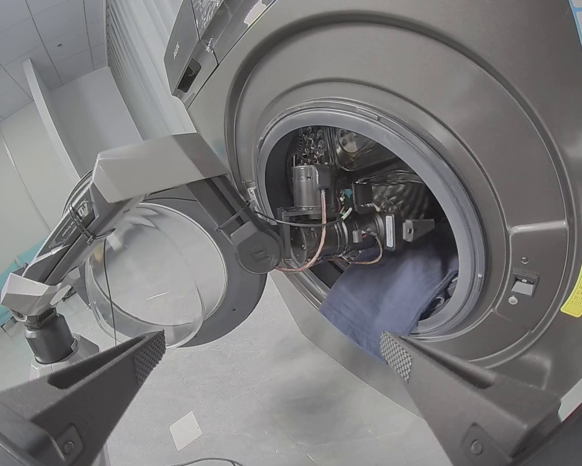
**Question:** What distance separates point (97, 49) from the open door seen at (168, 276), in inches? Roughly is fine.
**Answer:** ~166 inches

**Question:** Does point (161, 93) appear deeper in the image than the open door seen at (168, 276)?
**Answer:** Yep

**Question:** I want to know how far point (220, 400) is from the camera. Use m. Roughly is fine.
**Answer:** ~0.61 metres

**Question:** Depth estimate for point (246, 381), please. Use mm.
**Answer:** ~651 millimetres

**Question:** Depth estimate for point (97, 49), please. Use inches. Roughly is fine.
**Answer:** ~83 inches

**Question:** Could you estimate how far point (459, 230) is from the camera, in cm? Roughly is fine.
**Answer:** ~16 centimetres

